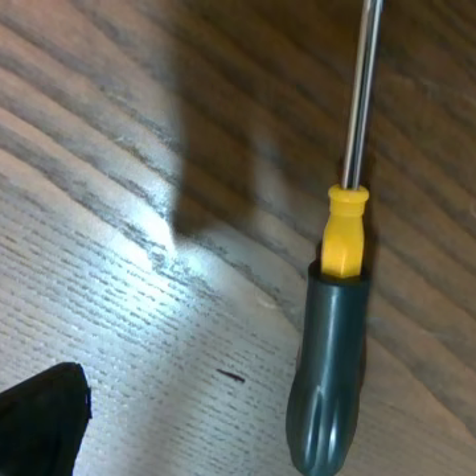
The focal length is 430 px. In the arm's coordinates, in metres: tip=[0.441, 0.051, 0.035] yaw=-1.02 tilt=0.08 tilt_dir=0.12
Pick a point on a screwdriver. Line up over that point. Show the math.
Screwdriver: pixel (332, 352)
Where the gripper would land: (292, 293)
Error right in the picture ≈ 0.012 m
Error up in the picture ≈ -0.012 m
Picture right, in the arm's axes = (cos(yaw), sin(yaw)) = (cos(-1.02), sin(-1.02)) = (0.523, -0.852)
Picture up, in the arm's axes = (-sin(yaw), cos(yaw)) = (0.852, 0.523)
Move = error right · picture right + error up · picture up = 0.012 · (0.523, -0.852) + (-0.012) · (0.852, 0.523) = (-0.004, -0.017) m
Goal = tip + move = (0.441, 0.051) + (-0.004, -0.017) = (0.437, 0.034) m
Distance to move = √((-0.004)² + (-0.017)²) = 0.017 m
Lined up before moving (within 0.02 m)? 0.017 < 0.02, so yes
